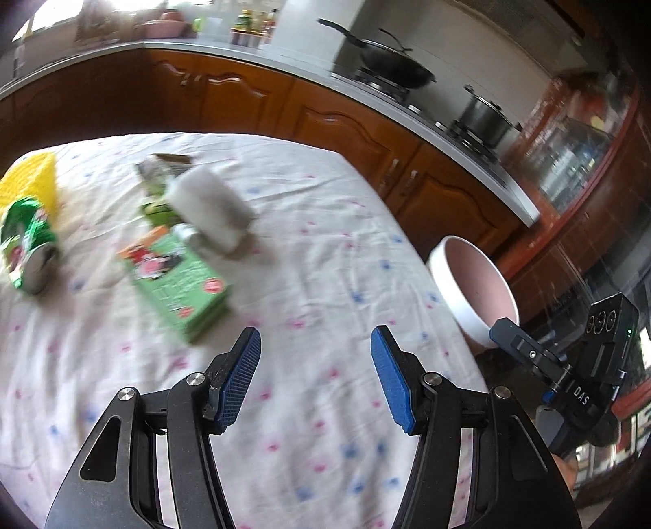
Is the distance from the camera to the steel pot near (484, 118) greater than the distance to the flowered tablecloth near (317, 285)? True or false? true
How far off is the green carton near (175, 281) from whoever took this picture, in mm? 159 mm
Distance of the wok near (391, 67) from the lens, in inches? 26.3 in
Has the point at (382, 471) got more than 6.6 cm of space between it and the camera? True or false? true
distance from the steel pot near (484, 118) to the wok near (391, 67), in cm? 40.1 cm
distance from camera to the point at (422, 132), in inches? 24.1 in
